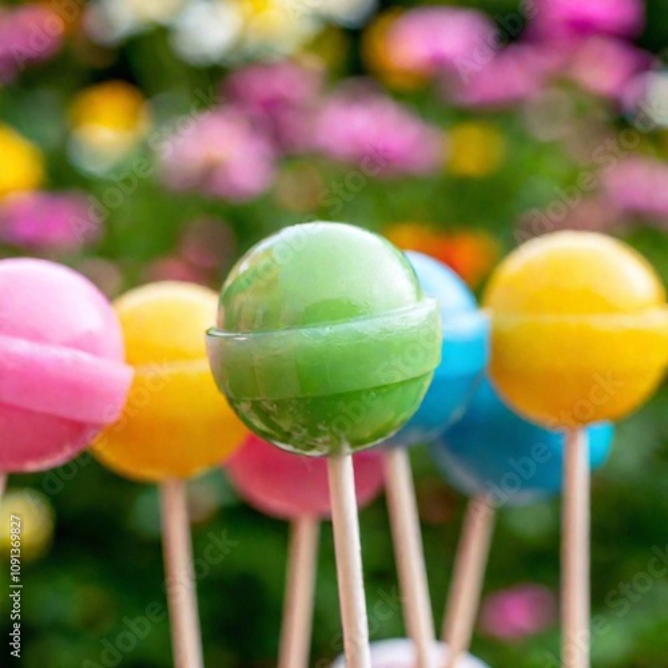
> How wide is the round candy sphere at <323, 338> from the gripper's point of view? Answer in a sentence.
For the round candy sphere at <323, 338>, the width is 3 centimetres.
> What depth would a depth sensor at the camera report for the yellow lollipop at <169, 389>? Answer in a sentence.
The range from the camera to the yellow lollipop at <169, 389> is 25 centimetres.
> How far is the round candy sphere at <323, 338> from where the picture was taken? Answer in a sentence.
The distance between the lens and the round candy sphere at <323, 338> is 21 centimetres.
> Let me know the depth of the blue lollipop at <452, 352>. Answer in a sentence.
Along the camera's viewing axis, the blue lollipop at <452, 352> is 25 centimetres out.
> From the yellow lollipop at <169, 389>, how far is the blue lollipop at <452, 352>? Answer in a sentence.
The Euclidean distance from the yellow lollipop at <169, 389> to the blue lollipop at <452, 352> measures 4 centimetres.
